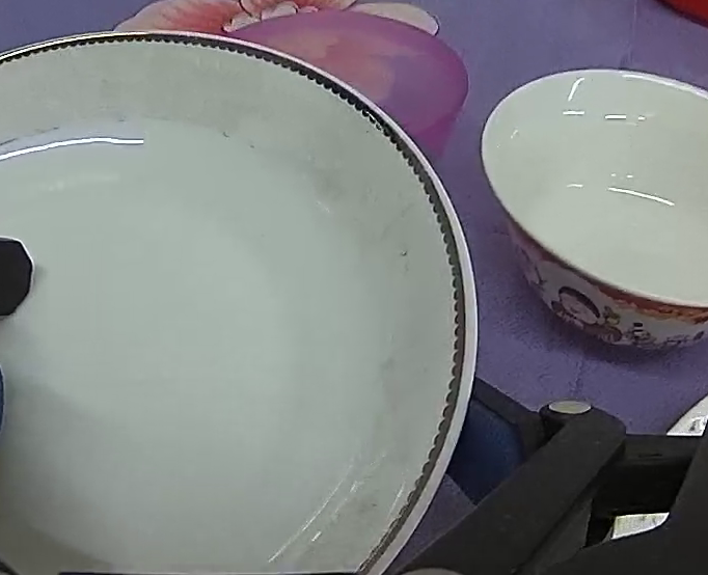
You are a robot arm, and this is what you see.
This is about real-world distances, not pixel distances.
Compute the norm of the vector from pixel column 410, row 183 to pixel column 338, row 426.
5 centimetres
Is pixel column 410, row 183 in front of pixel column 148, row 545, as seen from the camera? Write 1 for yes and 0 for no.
0
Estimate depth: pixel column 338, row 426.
13 centimetres
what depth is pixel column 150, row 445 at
14 centimetres
